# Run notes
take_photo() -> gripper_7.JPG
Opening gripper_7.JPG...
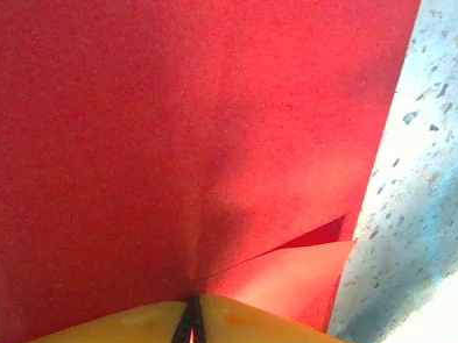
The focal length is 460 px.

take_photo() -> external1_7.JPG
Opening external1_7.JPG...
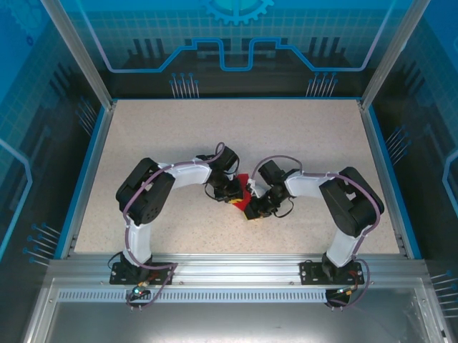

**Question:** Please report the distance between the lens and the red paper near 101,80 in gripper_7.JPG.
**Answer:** 0.064 m.

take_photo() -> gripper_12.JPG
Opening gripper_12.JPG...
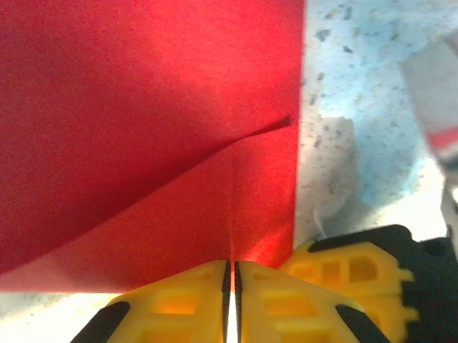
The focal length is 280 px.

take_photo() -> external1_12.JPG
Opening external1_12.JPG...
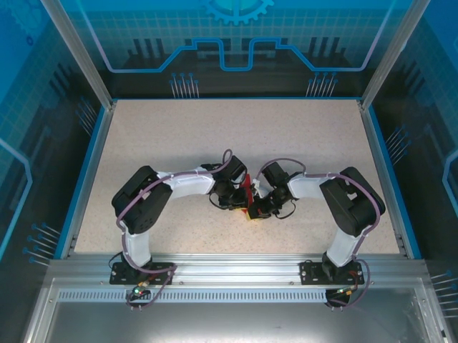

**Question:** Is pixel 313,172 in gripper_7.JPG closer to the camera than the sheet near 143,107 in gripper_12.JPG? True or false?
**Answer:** False.

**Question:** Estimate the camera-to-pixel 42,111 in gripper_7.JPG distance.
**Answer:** 0.062 m.

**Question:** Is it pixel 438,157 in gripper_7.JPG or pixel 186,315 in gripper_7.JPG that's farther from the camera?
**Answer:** Pixel 438,157 in gripper_7.JPG.

